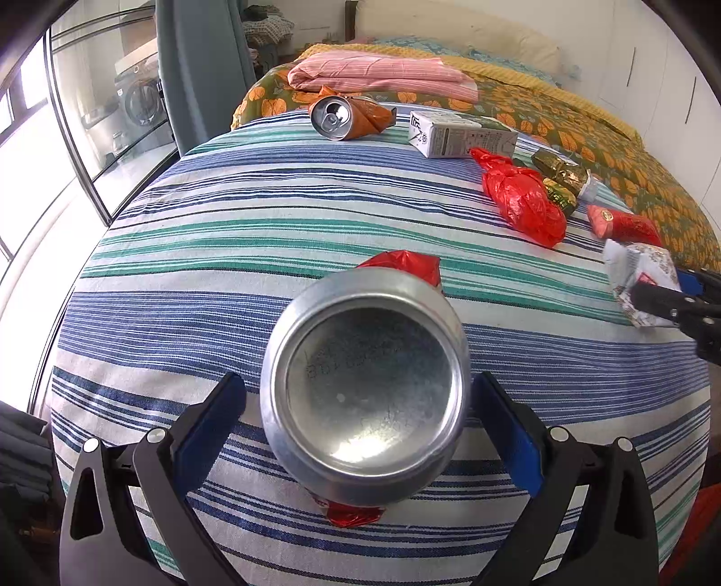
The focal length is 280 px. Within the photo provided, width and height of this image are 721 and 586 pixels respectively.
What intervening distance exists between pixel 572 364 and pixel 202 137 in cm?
178.2

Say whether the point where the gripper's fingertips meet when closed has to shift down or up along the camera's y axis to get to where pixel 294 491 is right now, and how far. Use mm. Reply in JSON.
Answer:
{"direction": "down", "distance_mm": 38}

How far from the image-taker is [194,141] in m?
1.19

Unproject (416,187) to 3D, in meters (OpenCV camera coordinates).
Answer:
(0.045, -0.091, 0.203)

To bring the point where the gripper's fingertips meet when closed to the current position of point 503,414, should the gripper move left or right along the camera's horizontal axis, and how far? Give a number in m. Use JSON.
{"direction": "right", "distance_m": 0.050}

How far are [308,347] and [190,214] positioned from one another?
0.19 m

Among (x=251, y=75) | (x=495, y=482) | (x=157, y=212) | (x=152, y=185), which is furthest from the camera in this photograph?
(x=251, y=75)

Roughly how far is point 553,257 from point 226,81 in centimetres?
183.5

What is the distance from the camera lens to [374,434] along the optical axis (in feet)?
0.21

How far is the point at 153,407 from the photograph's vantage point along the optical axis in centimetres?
10.0

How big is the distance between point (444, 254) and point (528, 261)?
0.06 m

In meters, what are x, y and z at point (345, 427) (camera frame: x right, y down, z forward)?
(-0.003, 0.032, 0.065)

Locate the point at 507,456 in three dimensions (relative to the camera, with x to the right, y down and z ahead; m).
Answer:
(0.050, 0.052, 0.073)

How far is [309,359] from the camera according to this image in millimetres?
68

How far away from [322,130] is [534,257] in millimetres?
242

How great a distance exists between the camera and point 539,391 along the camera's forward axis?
0.11 m

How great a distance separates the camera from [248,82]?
1.26 meters

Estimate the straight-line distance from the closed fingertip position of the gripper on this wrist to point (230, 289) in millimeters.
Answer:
84

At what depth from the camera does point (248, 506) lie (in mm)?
80

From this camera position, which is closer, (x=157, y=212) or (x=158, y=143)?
(x=157, y=212)

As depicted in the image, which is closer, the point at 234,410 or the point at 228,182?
the point at 234,410

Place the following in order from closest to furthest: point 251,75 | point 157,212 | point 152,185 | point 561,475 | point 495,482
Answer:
point 561,475, point 495,482, point 157,212, point 152,185, point 251,75

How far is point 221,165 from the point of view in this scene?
0.23m

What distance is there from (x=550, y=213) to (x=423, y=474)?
0.605 feet

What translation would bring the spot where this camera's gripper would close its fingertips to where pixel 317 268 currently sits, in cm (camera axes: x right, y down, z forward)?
(-2.3, -5.3, 2.0)

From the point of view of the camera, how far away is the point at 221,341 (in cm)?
12.3

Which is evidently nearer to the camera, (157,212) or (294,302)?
(294,302)
